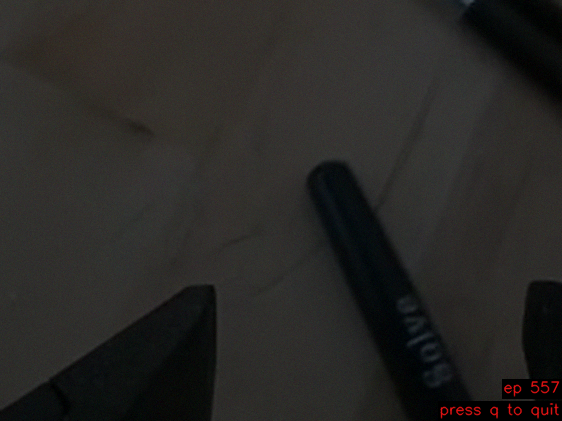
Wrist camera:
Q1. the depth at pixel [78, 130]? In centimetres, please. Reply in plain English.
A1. Somewhere near 14.4 cm.

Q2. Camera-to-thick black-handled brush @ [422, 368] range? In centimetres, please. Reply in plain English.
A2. Its depth is about 13.1 cm.

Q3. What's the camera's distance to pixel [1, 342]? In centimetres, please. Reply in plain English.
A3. I'd estimate 13.6 cm.

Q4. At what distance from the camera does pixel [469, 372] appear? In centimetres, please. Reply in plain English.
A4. That's 14.0 cm.

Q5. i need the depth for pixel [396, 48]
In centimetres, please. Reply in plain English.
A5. I'd estimate 15.3 cm.

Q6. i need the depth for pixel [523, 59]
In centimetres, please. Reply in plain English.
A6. The camera is 15.2 cm from pixel [523, 59].

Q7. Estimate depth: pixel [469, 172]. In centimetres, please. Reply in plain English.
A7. It's about 14.8 cm away.

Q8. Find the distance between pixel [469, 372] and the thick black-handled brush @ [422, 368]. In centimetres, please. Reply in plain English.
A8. About 1.4 cm, straight-line.

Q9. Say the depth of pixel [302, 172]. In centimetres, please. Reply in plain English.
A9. 14.6 cm, roughly.

